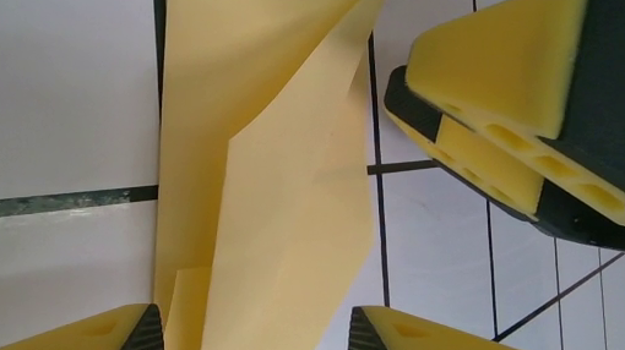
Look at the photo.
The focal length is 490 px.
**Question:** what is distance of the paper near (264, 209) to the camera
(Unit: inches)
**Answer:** 5.9 inches.

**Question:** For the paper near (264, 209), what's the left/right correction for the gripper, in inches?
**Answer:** Maybe 0.1 inches to the right.

